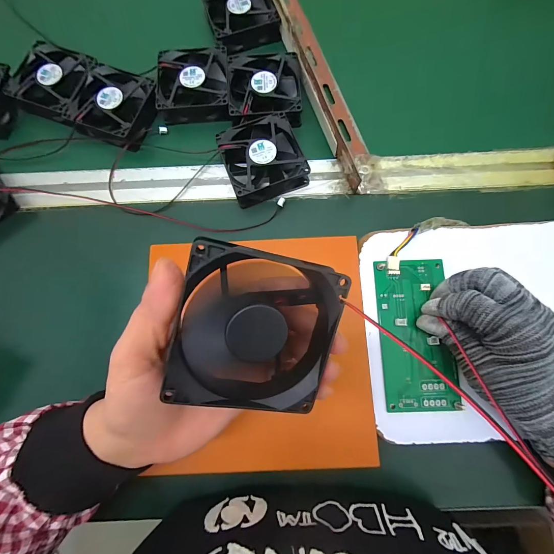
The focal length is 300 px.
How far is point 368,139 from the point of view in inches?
21.21

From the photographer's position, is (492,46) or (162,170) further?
(492,46)

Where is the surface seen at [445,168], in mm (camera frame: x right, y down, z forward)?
(185, -119, 319)

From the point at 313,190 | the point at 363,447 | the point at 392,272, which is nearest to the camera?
the point at 363,447

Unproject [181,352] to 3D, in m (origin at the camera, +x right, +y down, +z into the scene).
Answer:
(-0.046, 0.037, 0.144)

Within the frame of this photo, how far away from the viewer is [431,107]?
51.9 centimetres

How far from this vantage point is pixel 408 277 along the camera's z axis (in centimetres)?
27.7

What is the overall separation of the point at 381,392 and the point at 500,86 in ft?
1.847

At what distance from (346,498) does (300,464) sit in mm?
42

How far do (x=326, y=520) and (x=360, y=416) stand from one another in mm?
78

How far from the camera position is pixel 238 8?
1.154 feet

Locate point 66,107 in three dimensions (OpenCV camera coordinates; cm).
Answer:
(-23.1, -18.6, 33.1)

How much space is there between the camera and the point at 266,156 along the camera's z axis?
0.304 metres

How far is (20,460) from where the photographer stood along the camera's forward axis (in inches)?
7.12

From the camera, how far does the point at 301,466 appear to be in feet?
0.811

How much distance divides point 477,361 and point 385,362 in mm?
71

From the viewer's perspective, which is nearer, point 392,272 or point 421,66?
point 392,272

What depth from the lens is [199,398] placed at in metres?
0.148

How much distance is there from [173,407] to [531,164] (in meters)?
0.415

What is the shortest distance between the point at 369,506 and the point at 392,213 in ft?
0.883

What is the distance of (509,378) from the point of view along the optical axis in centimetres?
20.1

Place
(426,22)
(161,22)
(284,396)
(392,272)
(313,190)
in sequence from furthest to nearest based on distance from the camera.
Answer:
(426,22) → (161,22) → (313,190) → (392,272) → (284,396)

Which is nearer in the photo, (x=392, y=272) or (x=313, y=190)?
(x=392, y=272)
